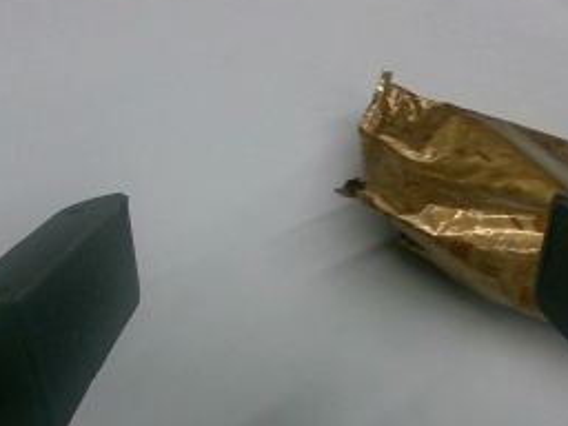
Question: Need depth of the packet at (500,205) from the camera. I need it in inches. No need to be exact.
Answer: 6 in

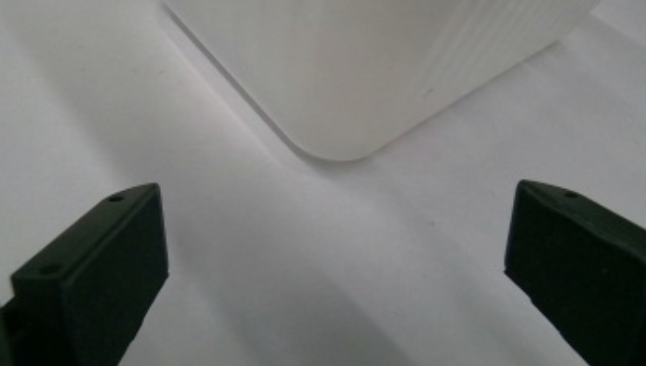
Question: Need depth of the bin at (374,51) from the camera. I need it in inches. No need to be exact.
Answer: 4 in

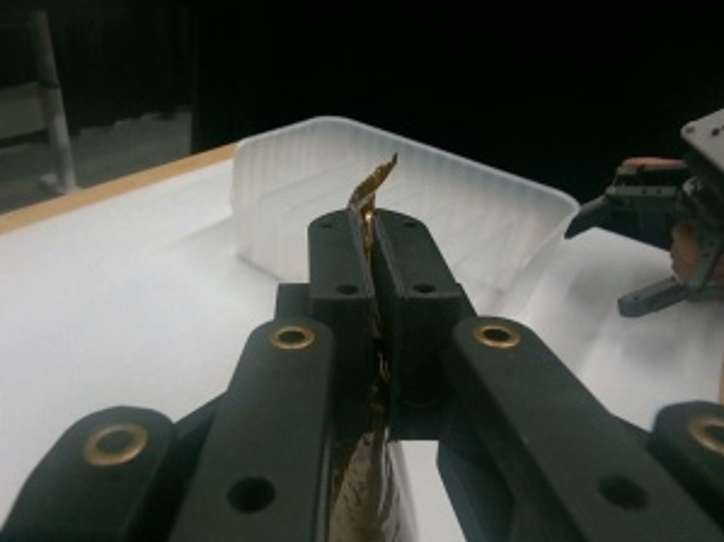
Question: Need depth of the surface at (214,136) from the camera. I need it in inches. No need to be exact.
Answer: 65 in

